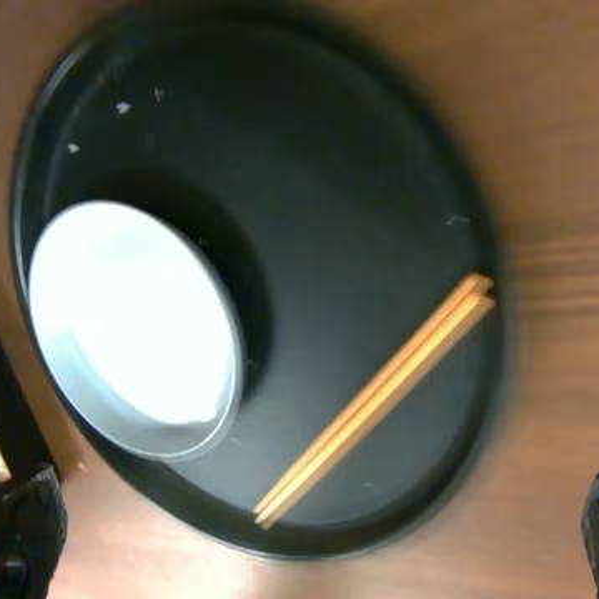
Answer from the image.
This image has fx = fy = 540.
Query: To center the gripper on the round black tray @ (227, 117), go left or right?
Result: Left
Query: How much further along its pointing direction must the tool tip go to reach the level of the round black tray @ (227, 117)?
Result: 258 mm
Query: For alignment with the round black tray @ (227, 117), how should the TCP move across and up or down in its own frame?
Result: 54 mm left, 36 mm up
